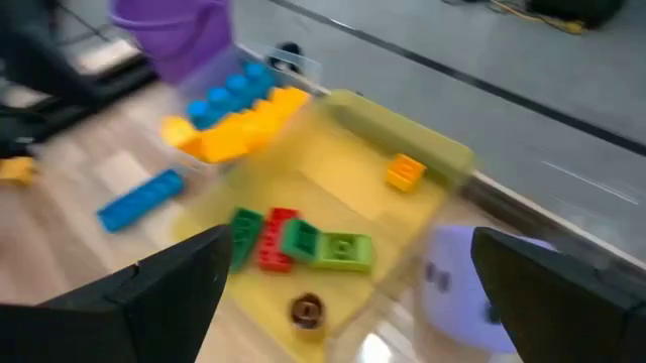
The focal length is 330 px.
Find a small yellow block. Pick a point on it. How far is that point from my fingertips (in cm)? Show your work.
Where the fingertips would meet: at (356, 239), depth ≈ 10.9 cm
Small yellow block: at (405, 172), depth ≈ 37.6 cm
Forward = object depth - fingertip depth = 37.6 - 10.9 = 26.7 cm
Right of the fingertips ≈ 8.2 cm
Down from the fingertips ≈ -3.0 cm
Total distance = √(forward² + right² + down²) = √(26.7² + 8.2² + (-3.0)²) = 28.1 cm
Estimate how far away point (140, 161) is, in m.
0.434
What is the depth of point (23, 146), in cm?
43.0
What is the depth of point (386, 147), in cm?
41.8
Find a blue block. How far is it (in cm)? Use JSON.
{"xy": [126, 210], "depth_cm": 37.3}
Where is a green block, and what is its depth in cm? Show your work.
Pixel: (344, 248)
Edges: (317, 250), (371, 253)
Size in the image = √((371 - 317)² + (253 - 250)²) = 54 px
Actual size ≈ 5.3 cm
Distance = focal length · actual size / size in the image = 330 · 5.3 / 54 = 32.4 cm
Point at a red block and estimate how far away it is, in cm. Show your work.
Pixel: (275, 261)
Edges: (273, 271), (281, 208)
Size in the image = √((281 - 273)² + (271 - 208)²) = 64 px
Actual size ≈ 6.5 cm
Distance = focal length · actual size / size in the image = 330 · 6.5 / 64 = 33.5 cm
